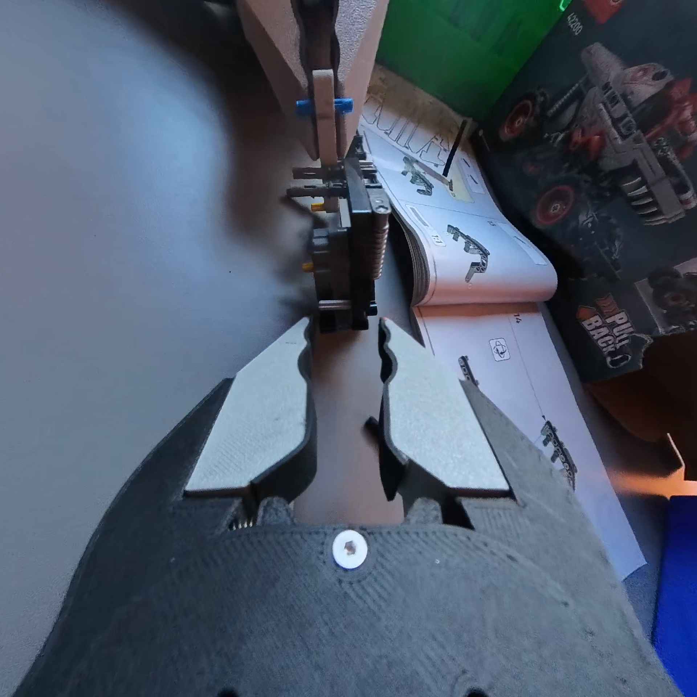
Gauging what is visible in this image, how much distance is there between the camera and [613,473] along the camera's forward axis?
0.708 feet

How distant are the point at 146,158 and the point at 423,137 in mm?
225

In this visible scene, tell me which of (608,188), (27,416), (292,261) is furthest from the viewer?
(608,188)

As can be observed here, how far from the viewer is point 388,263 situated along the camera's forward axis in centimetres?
20.3

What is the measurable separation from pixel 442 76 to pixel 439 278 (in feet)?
0.80

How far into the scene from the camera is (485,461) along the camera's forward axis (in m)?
0.07

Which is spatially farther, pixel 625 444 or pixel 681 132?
pixel 625 444

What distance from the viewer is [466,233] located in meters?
0.21

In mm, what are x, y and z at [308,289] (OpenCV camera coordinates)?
(-24, -35, 173)

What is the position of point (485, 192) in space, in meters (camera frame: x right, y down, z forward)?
(0.127, -0.146, 0.272)

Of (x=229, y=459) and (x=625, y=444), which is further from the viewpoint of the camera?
(x=625, y=444)

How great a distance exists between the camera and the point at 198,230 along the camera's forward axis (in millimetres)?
160

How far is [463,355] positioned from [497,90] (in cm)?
27.7

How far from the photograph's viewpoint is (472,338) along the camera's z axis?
0.670 feet

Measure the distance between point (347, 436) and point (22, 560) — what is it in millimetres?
125

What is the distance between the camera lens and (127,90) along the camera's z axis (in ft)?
0.56

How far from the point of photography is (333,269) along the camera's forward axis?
132 mm

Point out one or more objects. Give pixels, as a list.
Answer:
- loose pin (371, 424)
